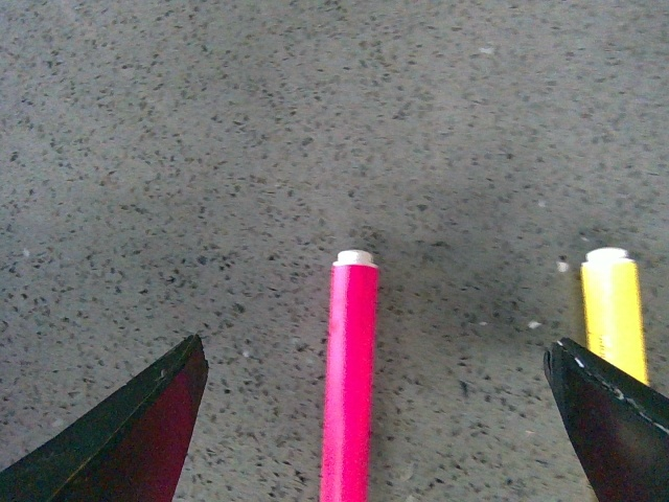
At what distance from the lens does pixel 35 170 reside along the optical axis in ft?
0.58

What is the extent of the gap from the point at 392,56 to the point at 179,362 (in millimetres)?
140

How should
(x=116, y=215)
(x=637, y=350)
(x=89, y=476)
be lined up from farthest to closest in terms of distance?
(x=116, y=215) > (x=637, y=350) > (x=89, y=476)

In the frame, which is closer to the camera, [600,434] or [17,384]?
[600,434]

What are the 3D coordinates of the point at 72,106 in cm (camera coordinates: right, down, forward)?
(-11.5, -6.6, 18.1)

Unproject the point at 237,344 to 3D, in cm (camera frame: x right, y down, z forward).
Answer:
(-3.6, 3.2, 15.3)

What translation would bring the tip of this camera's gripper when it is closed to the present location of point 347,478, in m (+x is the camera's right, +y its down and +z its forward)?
(-0.004, 0.046, 0.027)

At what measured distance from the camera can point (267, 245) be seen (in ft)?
0.52

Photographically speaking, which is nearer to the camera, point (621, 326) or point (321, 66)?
point (621, 326)

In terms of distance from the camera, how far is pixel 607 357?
12.4 cm

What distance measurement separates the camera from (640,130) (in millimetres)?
148

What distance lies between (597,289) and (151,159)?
17.1 cm

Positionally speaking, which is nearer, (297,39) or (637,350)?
(637,350)

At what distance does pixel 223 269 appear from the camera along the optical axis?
159 millimetres

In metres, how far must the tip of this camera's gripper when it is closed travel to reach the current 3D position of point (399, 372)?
0.05

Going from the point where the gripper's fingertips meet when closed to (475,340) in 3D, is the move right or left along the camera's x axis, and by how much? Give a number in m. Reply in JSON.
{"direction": "right", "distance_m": 0.040}

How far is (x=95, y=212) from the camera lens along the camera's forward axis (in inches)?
6.68

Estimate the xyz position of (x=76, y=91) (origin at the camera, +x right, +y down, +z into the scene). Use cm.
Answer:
(-11.4, -7.3, 18.2)

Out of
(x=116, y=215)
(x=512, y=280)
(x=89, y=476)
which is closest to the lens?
(x=89, y=476)

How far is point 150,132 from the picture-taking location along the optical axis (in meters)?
0.17

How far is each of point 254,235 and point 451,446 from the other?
10.2 cm

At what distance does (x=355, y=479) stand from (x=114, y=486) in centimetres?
8.1

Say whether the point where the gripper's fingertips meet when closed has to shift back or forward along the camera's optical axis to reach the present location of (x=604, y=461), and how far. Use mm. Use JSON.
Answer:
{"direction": "back", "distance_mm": 20}

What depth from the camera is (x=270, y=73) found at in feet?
0.56

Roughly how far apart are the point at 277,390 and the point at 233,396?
0.02 metres

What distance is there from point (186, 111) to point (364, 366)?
12.6 centimetres

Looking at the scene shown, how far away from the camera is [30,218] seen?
173 millimetres
